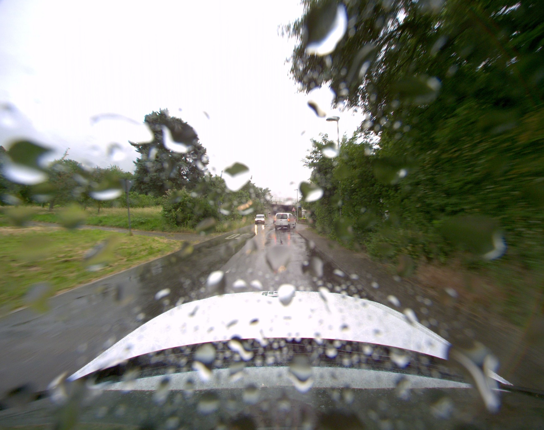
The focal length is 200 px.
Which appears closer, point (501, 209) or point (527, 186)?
point (527, 186)

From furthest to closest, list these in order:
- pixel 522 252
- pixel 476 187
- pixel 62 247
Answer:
pixel 62 247
pixel 476 187
pixel 522 252

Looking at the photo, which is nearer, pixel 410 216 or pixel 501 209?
pixel 501 209

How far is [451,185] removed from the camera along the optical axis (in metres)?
3.80

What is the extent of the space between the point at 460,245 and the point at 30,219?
31.5 metres

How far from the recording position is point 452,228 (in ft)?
13.0

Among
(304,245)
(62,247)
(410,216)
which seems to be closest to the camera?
(410,216)

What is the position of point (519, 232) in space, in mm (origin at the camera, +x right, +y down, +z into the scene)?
(3381, 250, 2824)

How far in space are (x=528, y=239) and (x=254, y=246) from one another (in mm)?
8557

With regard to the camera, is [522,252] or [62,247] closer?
[522,252]

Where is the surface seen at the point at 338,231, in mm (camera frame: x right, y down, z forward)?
(3097, 893, 10134)

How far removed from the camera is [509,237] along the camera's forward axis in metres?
2.96

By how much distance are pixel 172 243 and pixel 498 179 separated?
1253 centimetres

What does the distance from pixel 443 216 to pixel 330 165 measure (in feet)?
24.3

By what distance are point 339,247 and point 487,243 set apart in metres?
5.20

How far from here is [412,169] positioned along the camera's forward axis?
4708 millimetres

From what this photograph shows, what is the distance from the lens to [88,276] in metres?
5.51

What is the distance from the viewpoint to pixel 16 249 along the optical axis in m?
6.40

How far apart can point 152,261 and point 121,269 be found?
1214 mm

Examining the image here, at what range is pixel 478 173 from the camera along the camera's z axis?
341 cm

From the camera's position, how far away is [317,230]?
47.2 feet

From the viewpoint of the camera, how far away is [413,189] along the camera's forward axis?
186 inches

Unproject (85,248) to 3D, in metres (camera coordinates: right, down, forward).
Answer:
(-6.66, 1.20, 7.11)
